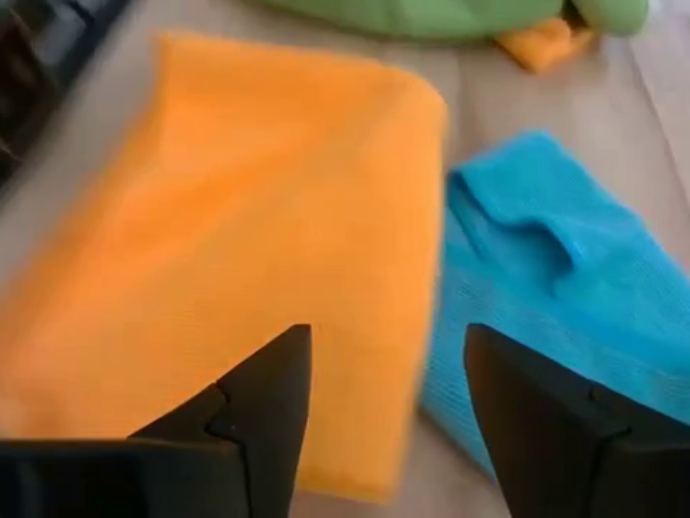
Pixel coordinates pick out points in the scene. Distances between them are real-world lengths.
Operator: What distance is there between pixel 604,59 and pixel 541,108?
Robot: ~9.4 centimetres
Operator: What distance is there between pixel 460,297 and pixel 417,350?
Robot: roughly 3.9 centimetres
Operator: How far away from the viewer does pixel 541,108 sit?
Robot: Maybe 28.1 centimetres.
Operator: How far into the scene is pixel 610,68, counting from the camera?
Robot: Roughly 32.2 centimetres.
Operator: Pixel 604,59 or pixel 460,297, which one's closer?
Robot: Pixel 460,297 is nearer the lens.
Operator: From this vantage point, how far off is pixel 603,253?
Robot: Approximately 19.3 centimetres.
